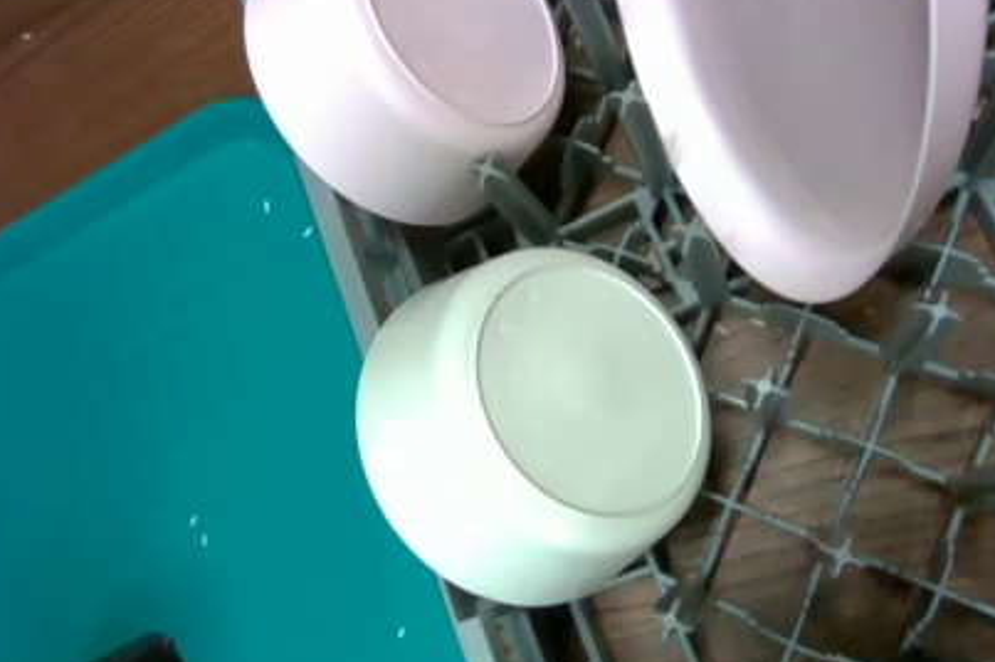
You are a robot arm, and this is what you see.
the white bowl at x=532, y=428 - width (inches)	4
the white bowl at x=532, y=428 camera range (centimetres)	23
